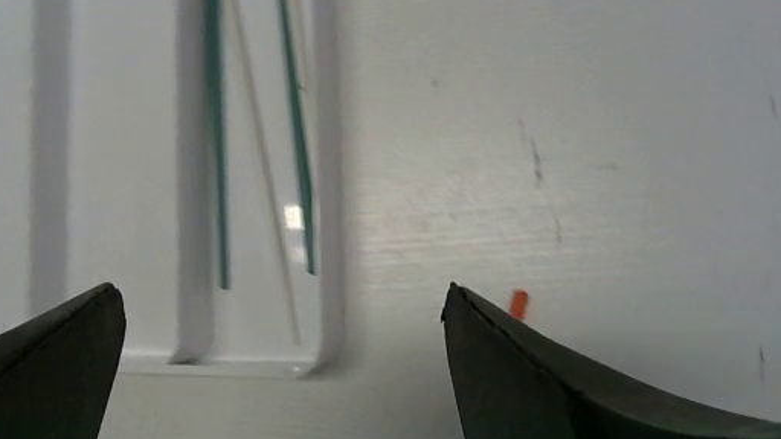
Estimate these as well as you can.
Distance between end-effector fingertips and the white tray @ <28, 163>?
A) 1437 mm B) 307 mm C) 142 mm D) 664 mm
B) 307 mm

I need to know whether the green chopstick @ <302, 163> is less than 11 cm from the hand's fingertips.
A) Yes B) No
B) No

